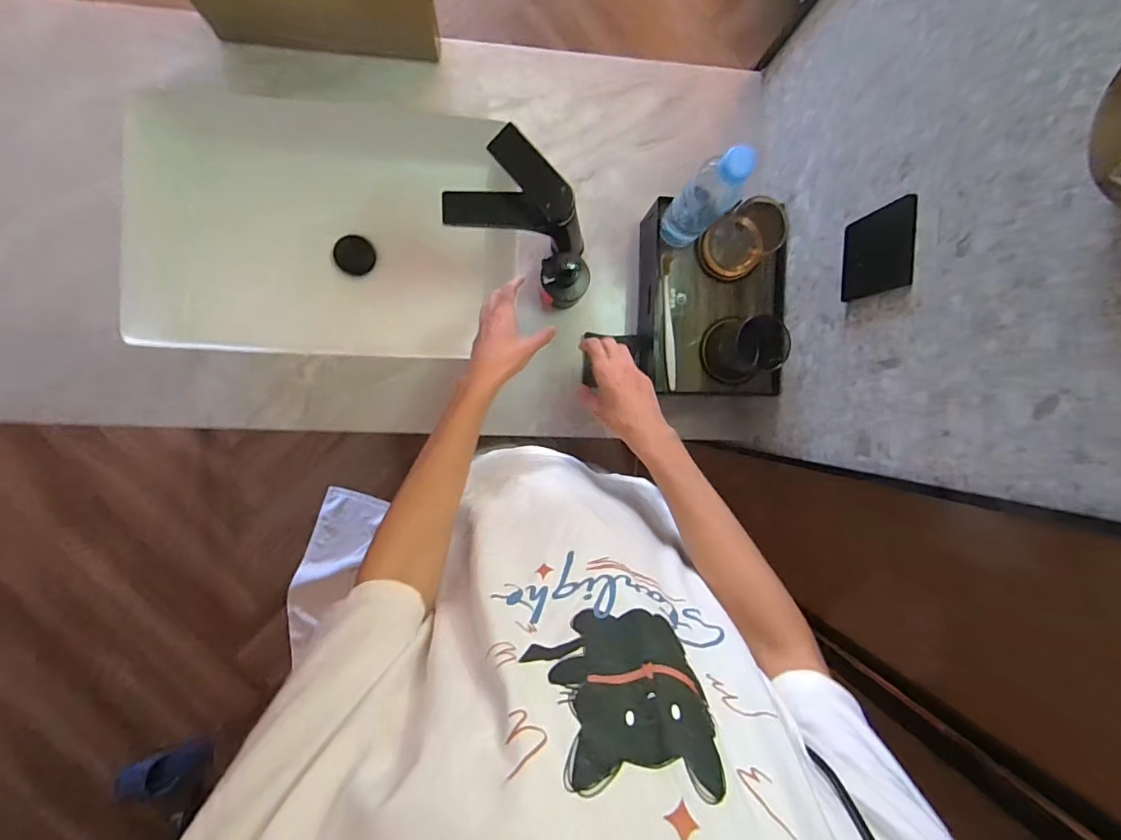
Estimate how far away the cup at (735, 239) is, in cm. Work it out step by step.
Opposite edges: (702, 271), (783, 204)
Physical size ≈ 13.6 cm
Apparent size = √((783 − 702)² + (271 − 204)²) = 105 px
Focal length ≈ 490 px
Distance from the camera = focal length × physical size / apparent size = 490 × 13.6 / 105 = 63.5 cm
